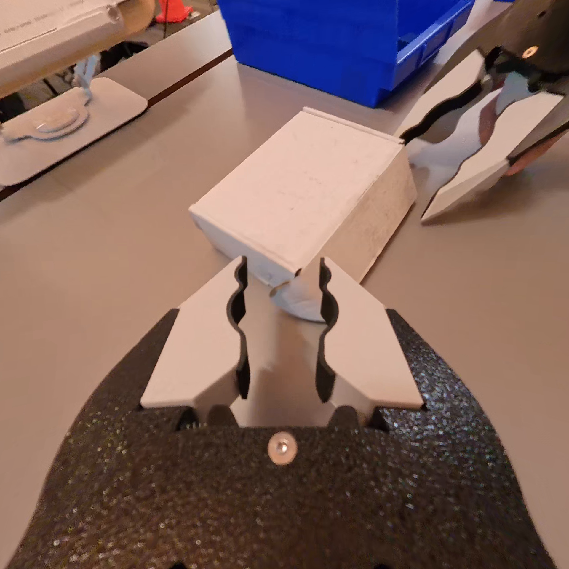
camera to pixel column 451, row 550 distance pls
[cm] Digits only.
3.8
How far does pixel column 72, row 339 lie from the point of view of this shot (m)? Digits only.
0.203
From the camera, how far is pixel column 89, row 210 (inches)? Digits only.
10.7
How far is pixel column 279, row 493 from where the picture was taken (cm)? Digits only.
4.4
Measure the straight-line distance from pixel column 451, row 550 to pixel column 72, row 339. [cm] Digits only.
26.5
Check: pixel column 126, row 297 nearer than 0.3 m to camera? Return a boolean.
true
